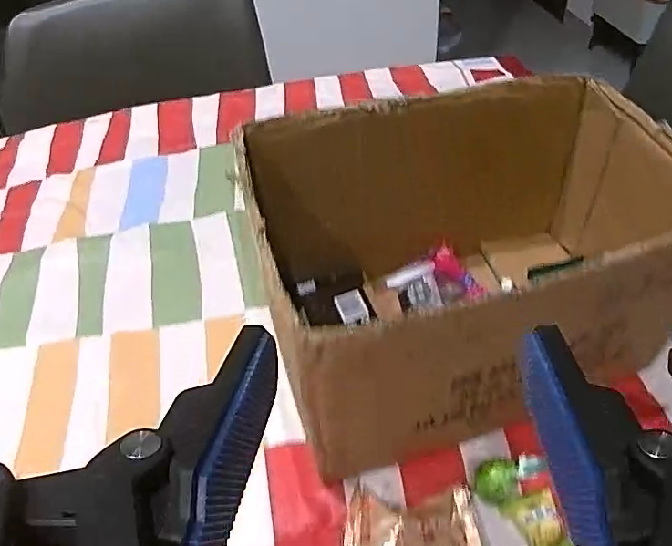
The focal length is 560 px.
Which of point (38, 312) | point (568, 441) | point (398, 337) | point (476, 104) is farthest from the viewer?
point (38, 312)

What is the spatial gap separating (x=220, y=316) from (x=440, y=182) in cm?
18.4

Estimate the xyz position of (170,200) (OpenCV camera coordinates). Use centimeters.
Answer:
(-15.4, -6.3, 49.8)

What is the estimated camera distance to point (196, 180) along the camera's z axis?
1.699ft

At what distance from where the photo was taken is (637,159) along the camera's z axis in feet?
1.00

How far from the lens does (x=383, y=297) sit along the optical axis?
396 millimetres

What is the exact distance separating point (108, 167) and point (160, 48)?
0.788ft

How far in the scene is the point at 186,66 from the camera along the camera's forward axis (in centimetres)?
70.0

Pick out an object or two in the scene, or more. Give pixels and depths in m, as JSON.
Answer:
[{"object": "green-topped candy packet", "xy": [519, 497], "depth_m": 0.294}, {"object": "open brown cardboard box", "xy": [480, 368], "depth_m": 0.248}]

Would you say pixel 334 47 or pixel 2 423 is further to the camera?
pixel 334 47

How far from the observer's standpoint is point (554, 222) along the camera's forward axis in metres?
0.42

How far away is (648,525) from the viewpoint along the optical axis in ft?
0.22

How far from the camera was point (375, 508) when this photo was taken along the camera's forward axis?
0.862 ft

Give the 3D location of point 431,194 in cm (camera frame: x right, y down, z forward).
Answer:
(6.3, -5.1, 36.3)

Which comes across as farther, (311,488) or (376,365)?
(311,488)

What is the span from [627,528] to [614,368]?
0.908ft

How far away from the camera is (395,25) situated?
4.585 feet

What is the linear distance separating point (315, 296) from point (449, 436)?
133mm
